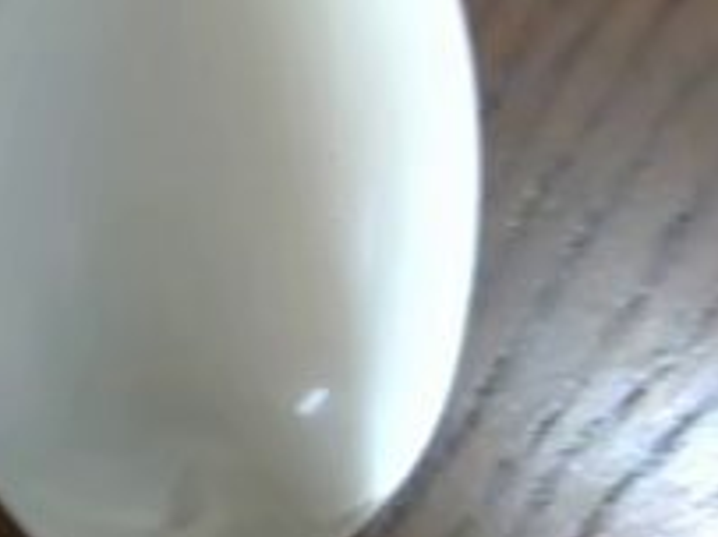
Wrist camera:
Give the depth of the spot at <58, 199> relative to the camera. Measure in centimeters.
7.8cm

Tell me if the spot at <168, 309> is beyond 3cm from the camera.
yes

Does the spot at <309, 125> sit beyond the 19cm mark from the camera?
no

please estimate depth for the spot at <40, 496>
Measure in centimeters.
8.5cm

Estimate the distance that separates the spot at <40, 496> and the spot at <168, 309>. Measure in centimeters.
1.8cm

How far into the scene is the spot at <649, 220>, counting from the camera? Measure in centimeters.
8.7cm

What is the direct line distance between the spot at <288, 468> and the spot at <677, 259>? Measure in centimeters.
3.2cm

Give the 3D distance separating the spot at <649, 220> and the spot at <309, 125>. Measure in centimeters.
2.5cm

